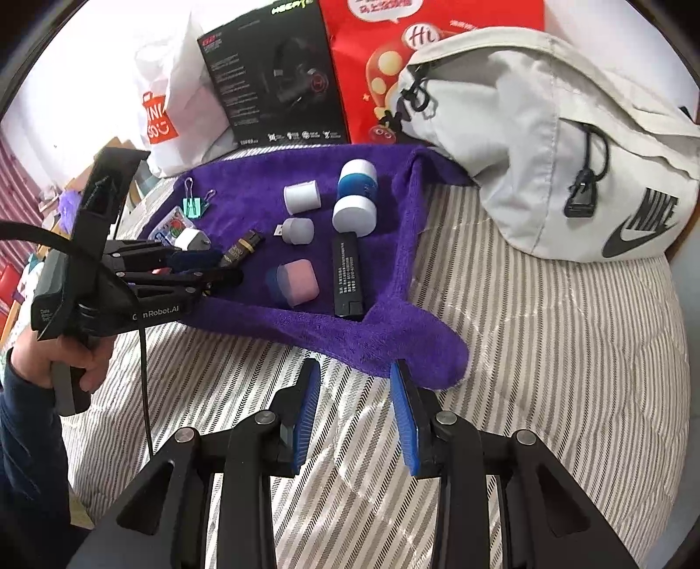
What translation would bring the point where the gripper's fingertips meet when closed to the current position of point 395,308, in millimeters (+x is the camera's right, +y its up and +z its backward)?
(21, 30, -17)

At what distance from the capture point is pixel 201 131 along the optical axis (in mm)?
331

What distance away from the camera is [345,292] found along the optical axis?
187 millimetres

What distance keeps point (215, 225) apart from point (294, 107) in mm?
196

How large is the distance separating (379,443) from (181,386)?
0.541ft

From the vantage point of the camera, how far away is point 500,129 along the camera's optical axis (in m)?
0.145

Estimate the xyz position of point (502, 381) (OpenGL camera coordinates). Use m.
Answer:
(0.096, -0.055, -0.151)

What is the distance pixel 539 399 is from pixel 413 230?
0.148 metres

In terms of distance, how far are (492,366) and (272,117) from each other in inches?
16.22

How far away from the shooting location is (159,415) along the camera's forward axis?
0.170m

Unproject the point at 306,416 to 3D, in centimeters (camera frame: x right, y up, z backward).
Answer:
(-1.7, -4.1, -8.6)

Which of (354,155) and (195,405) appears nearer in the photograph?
(195,405)

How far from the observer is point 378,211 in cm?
23.8

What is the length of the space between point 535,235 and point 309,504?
0.246 metres

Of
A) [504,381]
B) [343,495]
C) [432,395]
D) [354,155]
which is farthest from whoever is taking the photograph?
[354,155]

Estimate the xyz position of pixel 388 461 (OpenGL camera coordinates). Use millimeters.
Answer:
(20, -98, -138)

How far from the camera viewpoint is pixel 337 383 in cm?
16.9

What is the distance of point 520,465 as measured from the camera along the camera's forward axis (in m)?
0.053

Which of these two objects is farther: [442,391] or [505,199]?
[505,199]

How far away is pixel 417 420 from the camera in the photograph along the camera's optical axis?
0.079 meters

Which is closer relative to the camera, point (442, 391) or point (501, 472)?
point (501, 472)

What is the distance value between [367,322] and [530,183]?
0.474 feet

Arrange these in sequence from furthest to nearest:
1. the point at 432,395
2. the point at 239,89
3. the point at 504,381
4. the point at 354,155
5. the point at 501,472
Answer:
the point at 239,89 → the point at 354,155 → the point at 504,381 → the point at 432,395 → the point at 501,472

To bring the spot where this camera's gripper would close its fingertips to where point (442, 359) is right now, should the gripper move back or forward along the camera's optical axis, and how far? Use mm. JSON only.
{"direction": "forward", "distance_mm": 22}

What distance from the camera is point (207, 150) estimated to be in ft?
1.199

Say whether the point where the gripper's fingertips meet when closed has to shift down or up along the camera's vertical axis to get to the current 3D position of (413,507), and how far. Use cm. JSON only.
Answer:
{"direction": "down", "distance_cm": 8.7}

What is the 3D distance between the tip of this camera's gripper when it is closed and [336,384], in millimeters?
46
